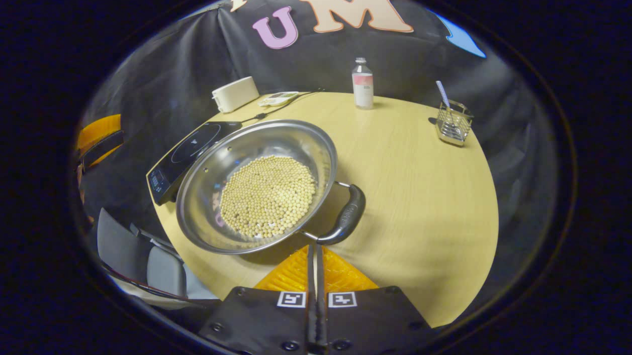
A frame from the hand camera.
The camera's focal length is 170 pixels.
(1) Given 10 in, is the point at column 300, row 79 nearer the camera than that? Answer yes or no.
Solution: No.
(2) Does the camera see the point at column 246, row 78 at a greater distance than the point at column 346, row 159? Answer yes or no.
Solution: Yes.
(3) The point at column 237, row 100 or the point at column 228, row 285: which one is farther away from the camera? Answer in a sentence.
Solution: The more distant is the point at column 237, row 100.
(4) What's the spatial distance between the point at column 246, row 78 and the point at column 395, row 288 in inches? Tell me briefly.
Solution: Approximately 36.4 in.
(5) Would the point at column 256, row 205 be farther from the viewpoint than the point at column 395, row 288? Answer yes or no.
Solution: Yes.
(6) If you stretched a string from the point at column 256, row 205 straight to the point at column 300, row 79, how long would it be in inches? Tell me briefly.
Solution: About 27.7 in.
